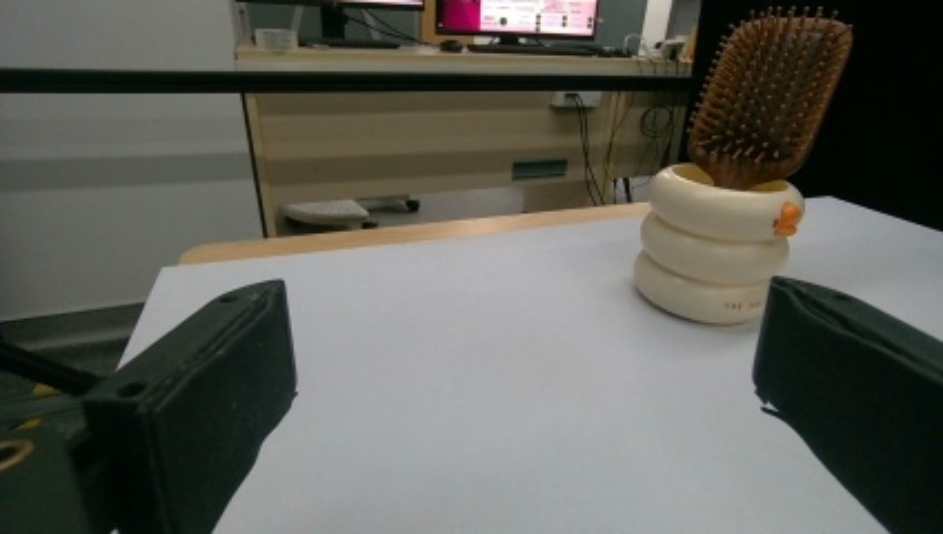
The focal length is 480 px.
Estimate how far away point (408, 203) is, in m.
2.276
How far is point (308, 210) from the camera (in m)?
1.962
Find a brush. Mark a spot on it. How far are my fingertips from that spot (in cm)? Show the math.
Where the fingertips would meet: at (513, 299), depth ≈ 11.4 cm
Brush: at (781, 61), depth ≈ 33.8 cm
Forward = object depth - fingertip depth = 33.8 - 11.4 = 22.4 cm
Right of the fingertips ≈ 20.9 cm
Down from the fingertips ≈ -15.3 cm
Straight-line distance = sqrt(forward^2 + right^2 + down^2) = sqrt(22.4^2 + 20.9^2 + (-15.3)^2) = 34.2 cm
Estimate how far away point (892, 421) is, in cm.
6.5
